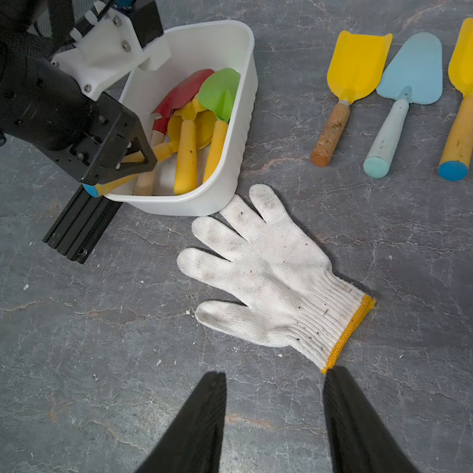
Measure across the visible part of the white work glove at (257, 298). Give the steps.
Actual size ~ 12.6 cm
Edges: (222, 331), (316, 244)
Size in the image = sqrt((316 - 222)**2 + (331 - 244)**2) = 128 px
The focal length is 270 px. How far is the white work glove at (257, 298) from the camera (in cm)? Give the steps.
Distance from the camera = focal length * actual size / size in the image = 270 * 12.6 / 128 = 26.6 cm
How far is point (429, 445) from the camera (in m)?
0.22
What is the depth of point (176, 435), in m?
0.07
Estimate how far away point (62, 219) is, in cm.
36.3
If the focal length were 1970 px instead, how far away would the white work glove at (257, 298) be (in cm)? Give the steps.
Distance from the camera = focal length * actual size / size in the image = 1970 * 12.6 / 128 = 193.9 cm
